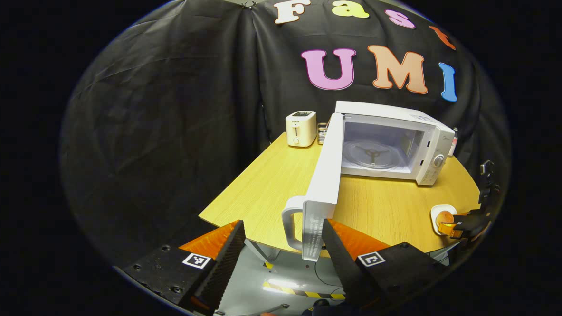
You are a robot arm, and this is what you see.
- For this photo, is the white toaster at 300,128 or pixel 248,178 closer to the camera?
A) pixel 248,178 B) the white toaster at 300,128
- A
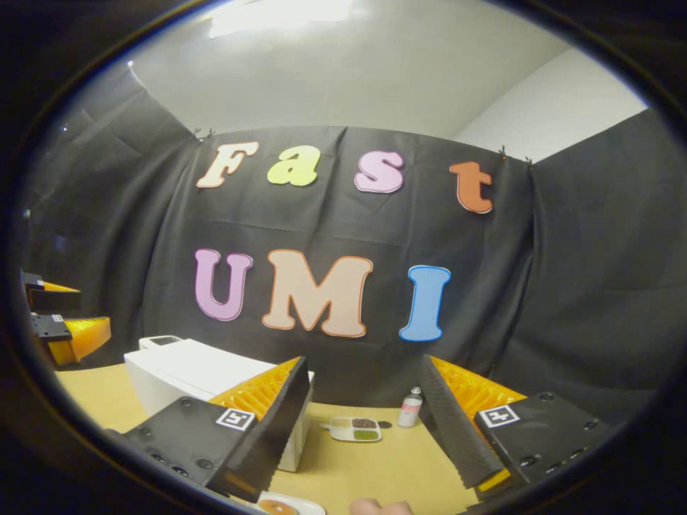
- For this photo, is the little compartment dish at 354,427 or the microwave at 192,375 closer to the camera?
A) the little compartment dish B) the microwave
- B
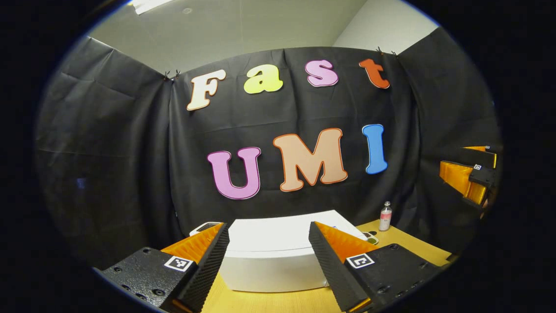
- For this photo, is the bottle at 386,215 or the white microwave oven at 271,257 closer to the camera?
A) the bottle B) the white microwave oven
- B
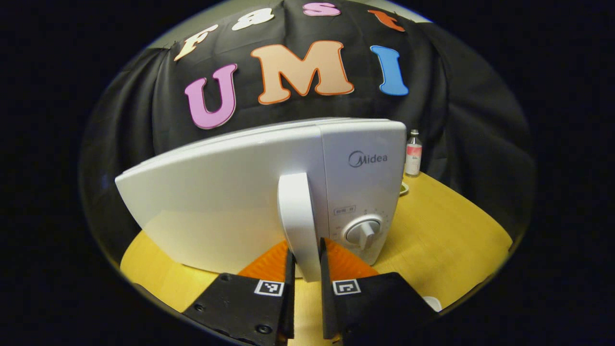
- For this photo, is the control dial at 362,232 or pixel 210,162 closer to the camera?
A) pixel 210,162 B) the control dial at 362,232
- A
